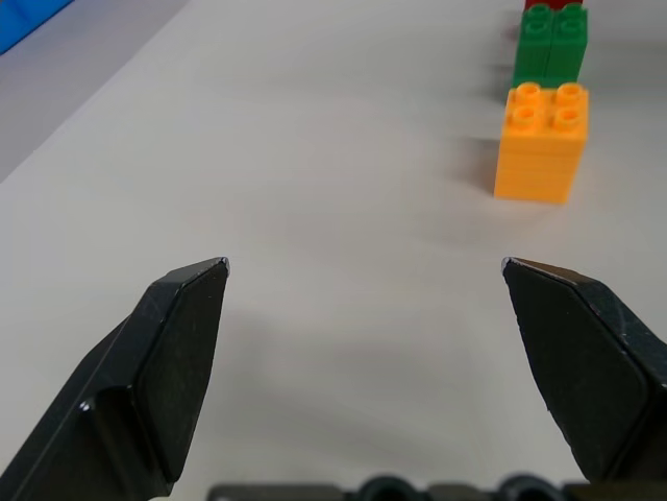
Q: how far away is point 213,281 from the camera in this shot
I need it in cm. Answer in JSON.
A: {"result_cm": 9}
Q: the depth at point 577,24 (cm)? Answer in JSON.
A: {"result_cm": 20}
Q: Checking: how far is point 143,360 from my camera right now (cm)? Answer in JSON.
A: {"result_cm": 6}
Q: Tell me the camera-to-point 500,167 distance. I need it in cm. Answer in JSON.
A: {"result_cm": 18}
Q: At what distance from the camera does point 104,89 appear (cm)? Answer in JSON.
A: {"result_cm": 32}
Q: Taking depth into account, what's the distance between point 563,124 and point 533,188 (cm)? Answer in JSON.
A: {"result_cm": 3}
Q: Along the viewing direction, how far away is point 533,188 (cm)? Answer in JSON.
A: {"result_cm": 18}
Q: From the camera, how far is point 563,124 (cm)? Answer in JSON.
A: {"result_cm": 16}
